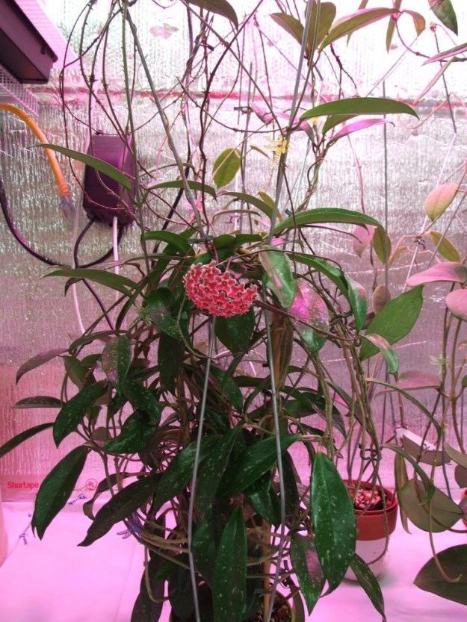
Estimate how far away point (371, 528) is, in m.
0.780
